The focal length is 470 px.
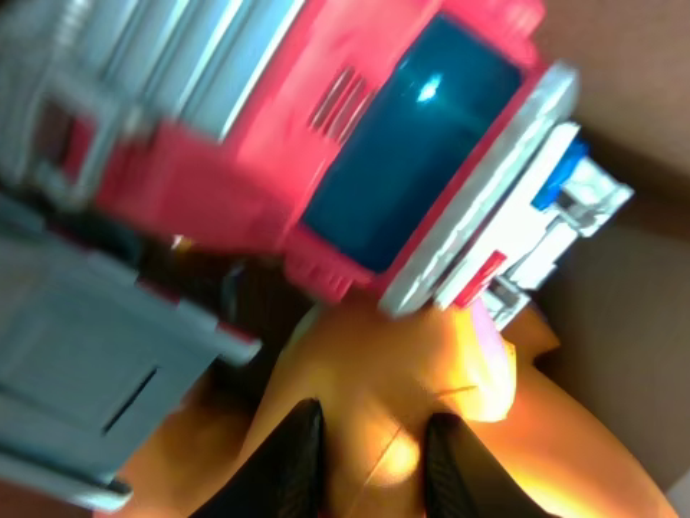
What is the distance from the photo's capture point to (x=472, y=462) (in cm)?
6.6

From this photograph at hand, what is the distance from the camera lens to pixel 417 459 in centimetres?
7.9

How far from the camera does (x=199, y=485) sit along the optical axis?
0.109 meters

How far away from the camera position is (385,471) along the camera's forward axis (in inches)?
3.04

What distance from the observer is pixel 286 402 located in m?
0.094

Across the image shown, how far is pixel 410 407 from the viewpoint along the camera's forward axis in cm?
8.0

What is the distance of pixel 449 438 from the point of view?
0.242 ft

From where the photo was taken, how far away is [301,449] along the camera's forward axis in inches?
2.92

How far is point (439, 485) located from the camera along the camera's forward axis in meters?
0.073
